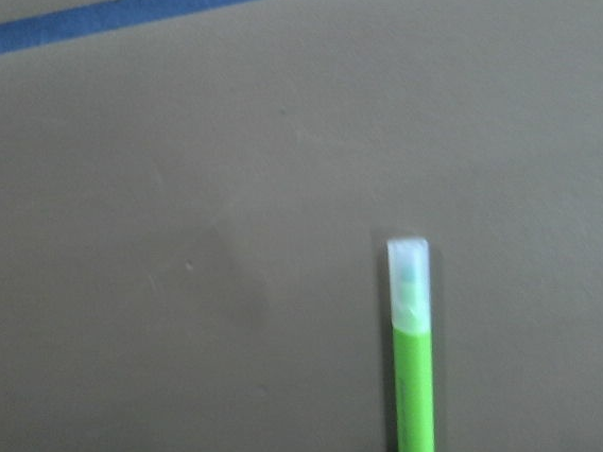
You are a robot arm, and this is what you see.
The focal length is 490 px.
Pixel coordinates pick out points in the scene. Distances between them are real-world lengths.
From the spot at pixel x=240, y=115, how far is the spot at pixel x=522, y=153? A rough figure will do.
113 millimetres
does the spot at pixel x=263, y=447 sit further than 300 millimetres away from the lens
no
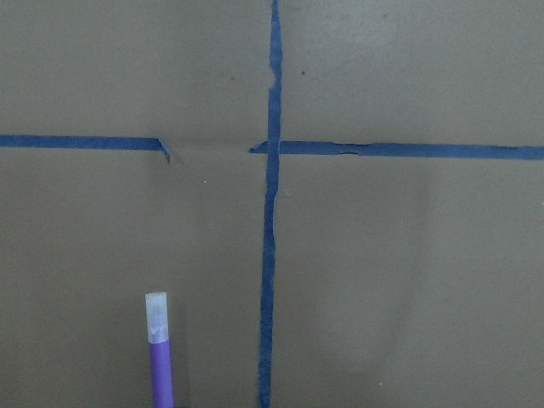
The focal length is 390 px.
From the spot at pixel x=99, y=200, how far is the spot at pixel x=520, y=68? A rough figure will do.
338 millimetres
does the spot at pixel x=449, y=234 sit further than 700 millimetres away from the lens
no
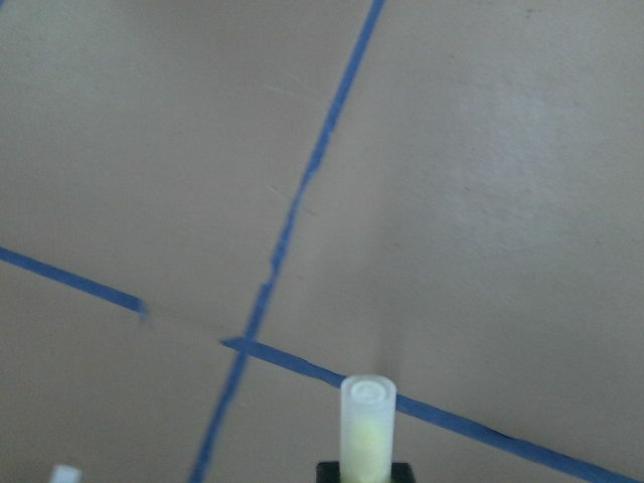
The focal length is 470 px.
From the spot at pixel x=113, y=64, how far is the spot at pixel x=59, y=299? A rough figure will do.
224 millimetres
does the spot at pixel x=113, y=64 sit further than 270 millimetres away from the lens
yes
